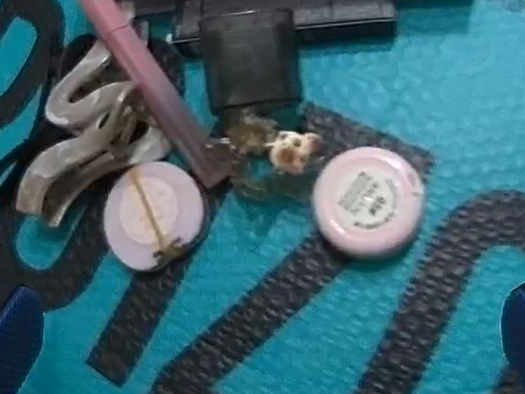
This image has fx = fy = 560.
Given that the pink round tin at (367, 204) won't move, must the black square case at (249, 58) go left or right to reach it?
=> right
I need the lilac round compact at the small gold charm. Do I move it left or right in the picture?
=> right
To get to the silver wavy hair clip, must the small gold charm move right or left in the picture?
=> left
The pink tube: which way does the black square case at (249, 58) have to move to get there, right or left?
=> left
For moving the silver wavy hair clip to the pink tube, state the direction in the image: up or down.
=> up
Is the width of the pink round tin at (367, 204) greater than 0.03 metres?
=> yes
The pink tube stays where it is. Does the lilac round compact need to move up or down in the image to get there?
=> up
